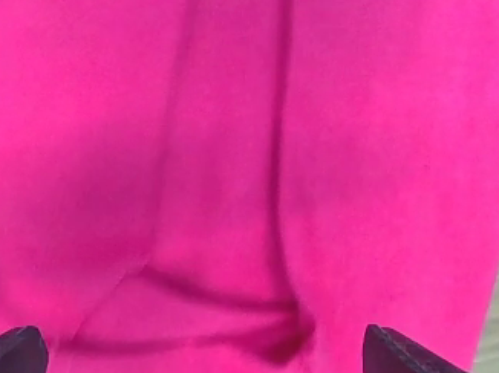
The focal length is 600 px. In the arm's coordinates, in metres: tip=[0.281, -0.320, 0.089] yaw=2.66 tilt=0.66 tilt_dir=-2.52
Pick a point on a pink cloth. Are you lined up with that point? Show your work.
Pink cloth: at (199, 138)
Spot straight below the gripper: (143, 261)
Gap right in the picture ≈ 0.021 m
Gap up in the picture ≈ 0.042 m
Picture right, in the arm's axes = (cos(yaw), sin(yaw)) = (cos(2.66), sin(2.66)) = (-0.886, 0.463)
Picture up, in the arm's axes = (-sin(yaw), cos(yaw)) = (-0.463, -0.886)
Move = gap right · picture right + gap up · picture up = 0.021 · (-0.886, 0.463) + 0.042 · (-0.463, -0.886) = (-0.038, -0.027) m
Goal = tip + move = (0.281, -0.320) + (-0.038, -0.027) = (0.243, -0.347) m
Length of the move = √((-0.038)² + (-0.027)²) = 0.047 m
Lined up (within 0.02 m)? 0.047 ≥ 0.02, so no
